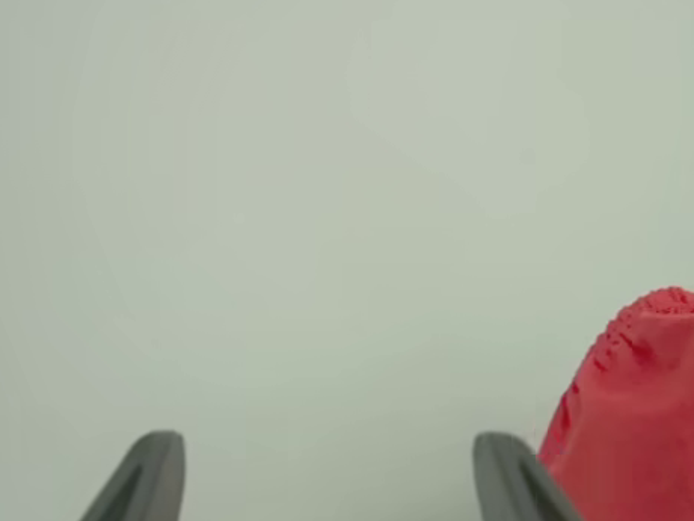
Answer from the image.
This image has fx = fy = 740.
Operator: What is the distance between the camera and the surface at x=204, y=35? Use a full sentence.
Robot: From the lens, the surface at x=204, y=35 is about 69.3 cm away.
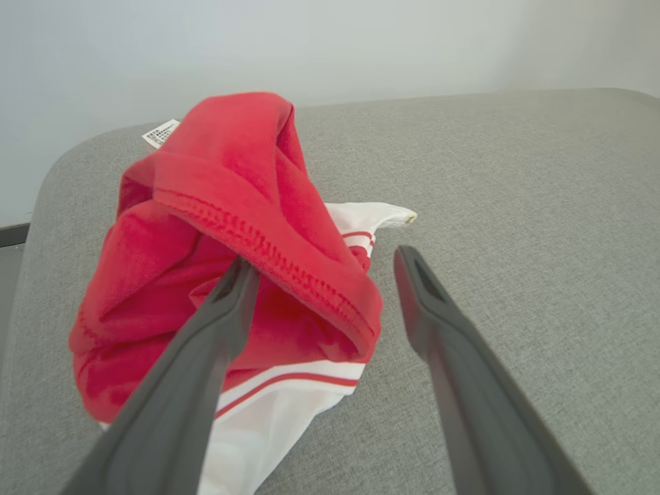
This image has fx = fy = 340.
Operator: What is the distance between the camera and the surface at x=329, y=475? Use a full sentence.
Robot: From the lens, the surface at x=329, y=475 is about 15.0 cm away.
